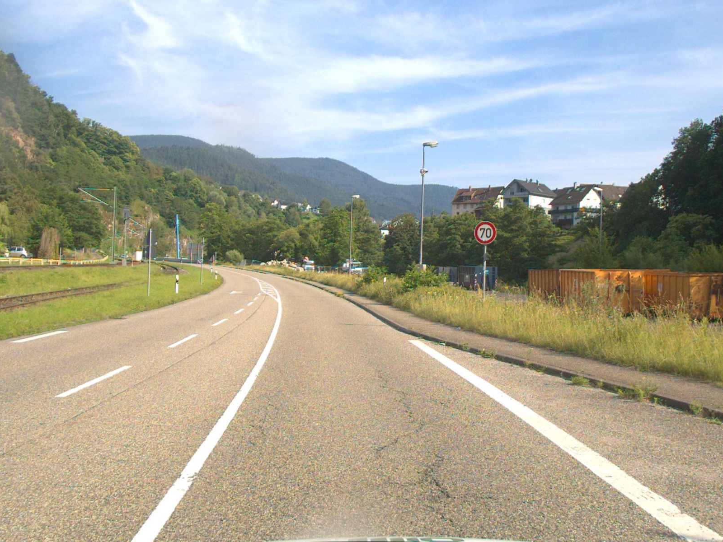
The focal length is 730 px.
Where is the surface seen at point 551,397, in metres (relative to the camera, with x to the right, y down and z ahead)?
(2.43, 1.54, 9.32)

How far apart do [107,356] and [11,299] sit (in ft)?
70.4

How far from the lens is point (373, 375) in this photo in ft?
37.8

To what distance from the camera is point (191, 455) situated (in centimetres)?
642

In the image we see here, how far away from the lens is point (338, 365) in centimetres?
1283

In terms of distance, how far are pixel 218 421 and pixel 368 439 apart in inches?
71.3

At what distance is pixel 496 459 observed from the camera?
619 centimetres

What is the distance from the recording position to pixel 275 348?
1550cm

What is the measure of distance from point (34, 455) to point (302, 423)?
258 cm

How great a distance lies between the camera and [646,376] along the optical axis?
10.7 meters

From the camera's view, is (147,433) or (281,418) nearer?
(147,433)

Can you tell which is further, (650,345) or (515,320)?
(515,320)

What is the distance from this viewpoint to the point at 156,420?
310 inches

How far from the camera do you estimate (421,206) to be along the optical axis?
3931 centimetres

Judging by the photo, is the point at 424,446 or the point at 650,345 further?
the point at 650,345

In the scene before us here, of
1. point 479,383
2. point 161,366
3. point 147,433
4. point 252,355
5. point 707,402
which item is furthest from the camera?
point 252,355

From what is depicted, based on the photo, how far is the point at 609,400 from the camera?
912 centimetres

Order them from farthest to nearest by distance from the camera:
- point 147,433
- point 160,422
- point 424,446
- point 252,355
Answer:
1. point 252,355
2. point 160,422
3. point 147,433
4. point 424,446

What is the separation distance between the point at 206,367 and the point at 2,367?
11.3 feet

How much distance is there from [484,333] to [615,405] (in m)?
8.54

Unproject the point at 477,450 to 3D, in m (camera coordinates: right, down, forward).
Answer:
(1.04, 1.54, 6.55)

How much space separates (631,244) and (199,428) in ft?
232

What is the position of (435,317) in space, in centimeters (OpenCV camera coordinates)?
(226, 135, 2215)
